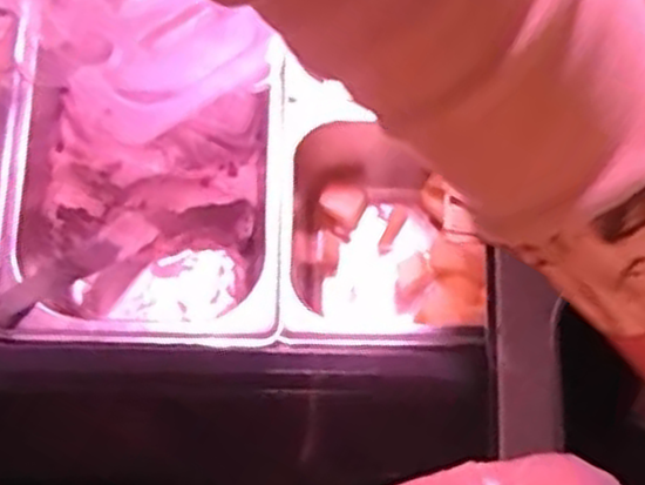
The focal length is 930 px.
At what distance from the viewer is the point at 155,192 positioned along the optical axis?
663mm

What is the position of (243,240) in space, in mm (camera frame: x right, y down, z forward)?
(-58, -2, 686)

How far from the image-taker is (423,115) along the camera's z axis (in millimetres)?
295

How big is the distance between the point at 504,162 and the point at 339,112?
34.6 centimetres

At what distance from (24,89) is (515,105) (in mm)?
431

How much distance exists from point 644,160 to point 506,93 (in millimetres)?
45

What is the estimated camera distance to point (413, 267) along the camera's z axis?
0.67m

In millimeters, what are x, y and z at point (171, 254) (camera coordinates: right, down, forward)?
(-112, 9, 696)

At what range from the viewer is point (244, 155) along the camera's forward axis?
0.67m

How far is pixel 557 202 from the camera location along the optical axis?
0.941 feet

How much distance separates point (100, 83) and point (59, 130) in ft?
0.27

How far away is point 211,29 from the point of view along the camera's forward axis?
2.078ft

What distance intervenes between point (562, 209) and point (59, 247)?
462 mm

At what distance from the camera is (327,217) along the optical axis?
2.267ft

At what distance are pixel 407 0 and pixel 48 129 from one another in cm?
47.3

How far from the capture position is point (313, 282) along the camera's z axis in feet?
2.29

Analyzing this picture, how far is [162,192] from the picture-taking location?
26.10 inches

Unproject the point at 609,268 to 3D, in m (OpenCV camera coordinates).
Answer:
(0.091, 0.008, 0.293)
